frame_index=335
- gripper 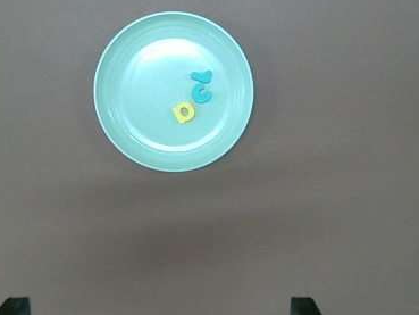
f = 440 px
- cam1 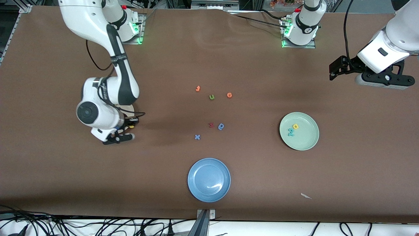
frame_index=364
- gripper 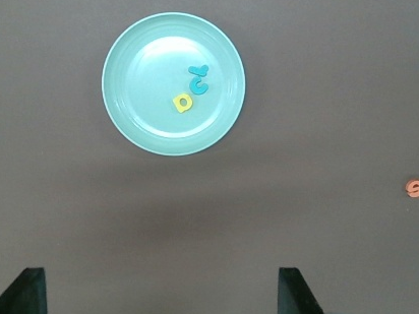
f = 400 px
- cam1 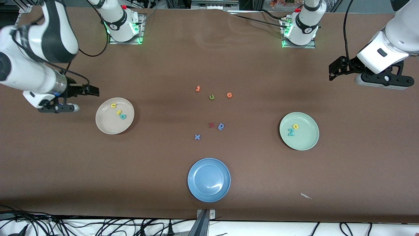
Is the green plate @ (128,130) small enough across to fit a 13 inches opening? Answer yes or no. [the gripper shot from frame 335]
yes
